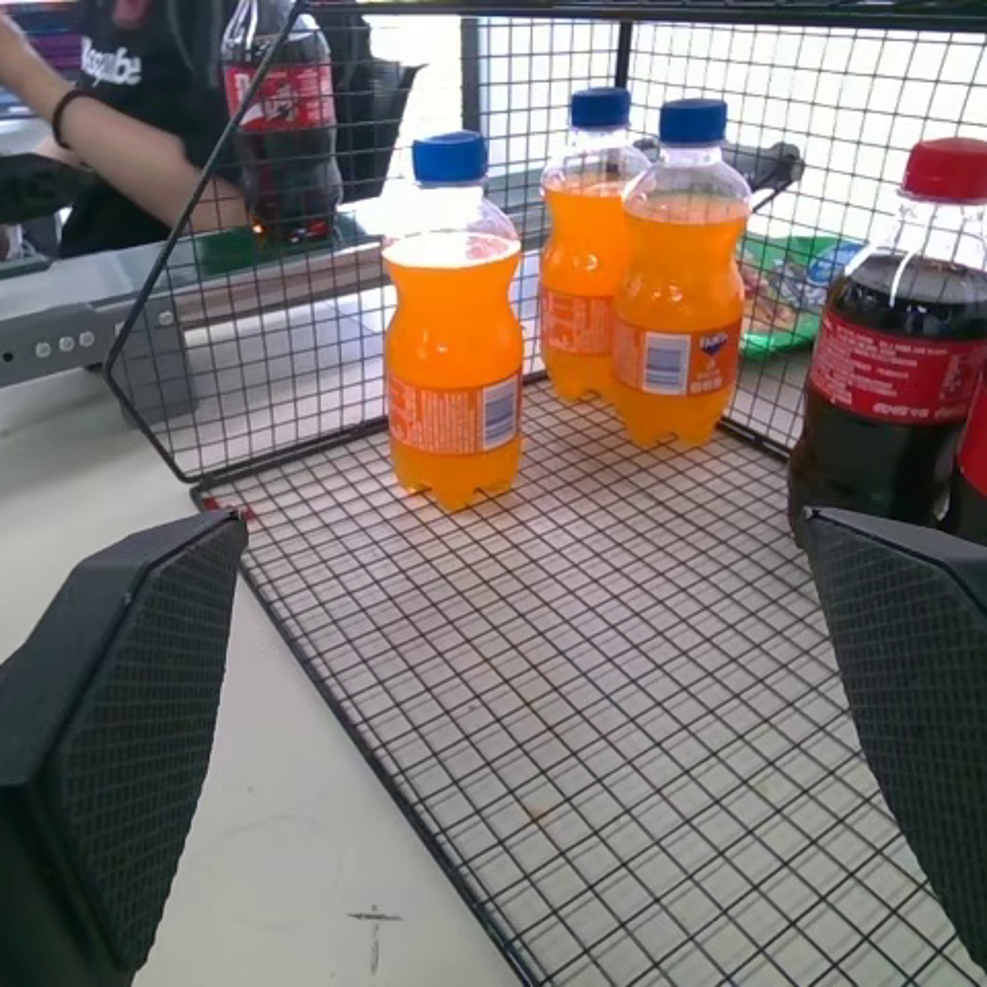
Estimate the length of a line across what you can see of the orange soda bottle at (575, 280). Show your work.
Real span ≈ 15.9 cm
Endpoints: (557, 391), (609, 87)
Span in the image = √((609 − 557)² + (391 − 87)²) = 308 px
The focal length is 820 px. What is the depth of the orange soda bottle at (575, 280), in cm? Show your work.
Depth = focal length × real span / span in the image = 820 × 15.9 / 308 = 42.3 cm
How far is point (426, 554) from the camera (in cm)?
36.1
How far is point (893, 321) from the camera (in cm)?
28.3
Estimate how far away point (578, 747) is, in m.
0.272
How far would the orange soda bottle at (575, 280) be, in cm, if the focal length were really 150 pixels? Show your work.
Depth = focal length × real span / span in the image = 150 × 15.9 / 308 = 7.7 cm
